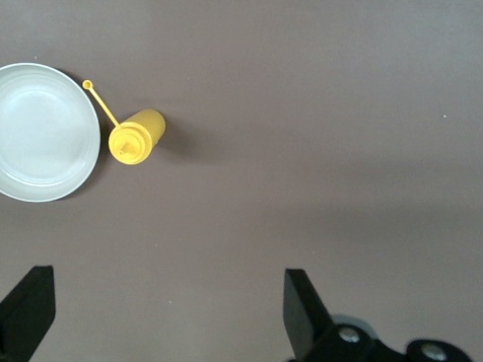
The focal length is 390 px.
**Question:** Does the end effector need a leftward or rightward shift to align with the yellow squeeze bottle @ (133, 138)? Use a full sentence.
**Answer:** Horizontally, the yellow squeeze bottle @ (133, 138) is offset from the gripper to the left.

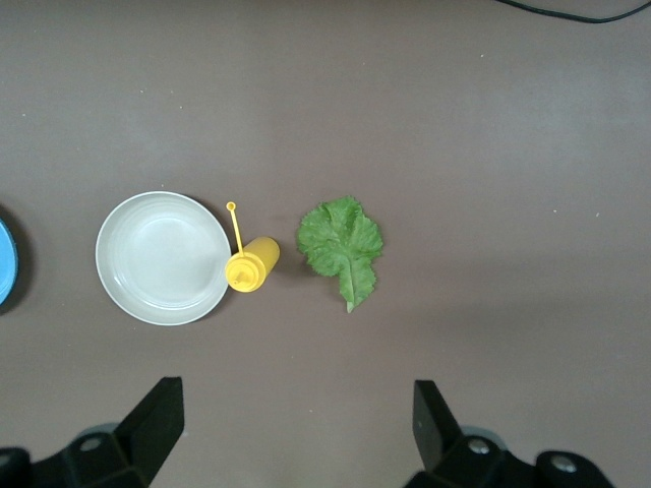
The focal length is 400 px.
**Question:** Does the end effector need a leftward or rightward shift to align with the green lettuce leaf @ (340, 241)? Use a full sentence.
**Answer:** Horizontally, the green lettuce leaf @ (340, 241) is offset from the gripper to the right.

